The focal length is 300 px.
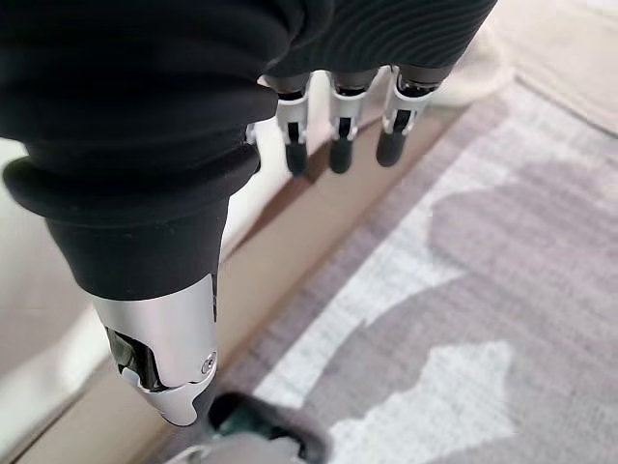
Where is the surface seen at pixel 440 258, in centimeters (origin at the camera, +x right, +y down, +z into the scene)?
(30.5, 2.4, 63.7)

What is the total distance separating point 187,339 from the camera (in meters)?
0.072

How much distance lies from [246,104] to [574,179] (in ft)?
3.136

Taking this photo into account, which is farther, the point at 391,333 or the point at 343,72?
the point at 391,333

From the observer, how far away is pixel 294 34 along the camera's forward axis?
68 millimetres

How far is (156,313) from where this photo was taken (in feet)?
0.207

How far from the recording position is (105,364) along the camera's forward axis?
0.291m

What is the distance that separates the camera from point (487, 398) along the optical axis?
0.531 meters

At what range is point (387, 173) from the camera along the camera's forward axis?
16.89 inches

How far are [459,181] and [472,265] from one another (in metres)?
0.205

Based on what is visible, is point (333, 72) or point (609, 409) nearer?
point (333, 72)

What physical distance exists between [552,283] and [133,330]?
0.800 meters

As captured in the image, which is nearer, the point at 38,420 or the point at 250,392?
the point at 38,420

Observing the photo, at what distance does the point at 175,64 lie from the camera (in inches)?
1.75

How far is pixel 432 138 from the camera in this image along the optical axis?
47.5 cm

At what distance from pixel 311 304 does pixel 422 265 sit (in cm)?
24.9

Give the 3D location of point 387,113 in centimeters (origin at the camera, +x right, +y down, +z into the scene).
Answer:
(4.7, -6.8, 15.4)
